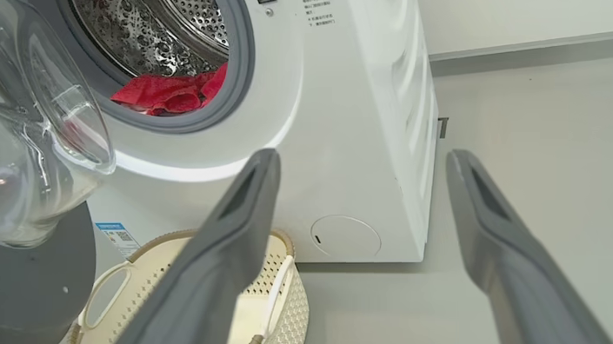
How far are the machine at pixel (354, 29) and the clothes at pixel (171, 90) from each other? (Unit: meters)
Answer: roughly 0.300 m
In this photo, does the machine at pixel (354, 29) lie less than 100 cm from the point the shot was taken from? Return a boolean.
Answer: true
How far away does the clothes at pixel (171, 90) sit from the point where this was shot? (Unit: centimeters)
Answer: roughly 60.0 cm
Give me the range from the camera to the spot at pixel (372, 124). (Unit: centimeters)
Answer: roughly 46.7 cm
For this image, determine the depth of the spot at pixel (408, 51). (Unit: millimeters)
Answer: roughly 609 mm
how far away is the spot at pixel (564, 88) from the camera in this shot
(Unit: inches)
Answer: roughly 32.5 in
